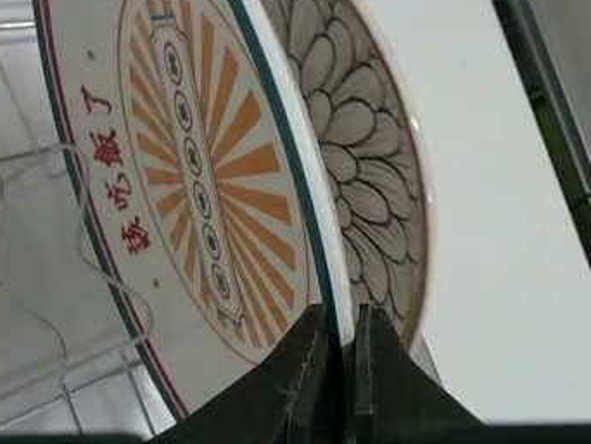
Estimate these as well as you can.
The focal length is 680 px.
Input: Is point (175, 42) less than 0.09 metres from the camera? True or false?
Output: False.
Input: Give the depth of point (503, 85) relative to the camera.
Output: ~0.63 metres.
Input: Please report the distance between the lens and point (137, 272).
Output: ~0.27 metres.
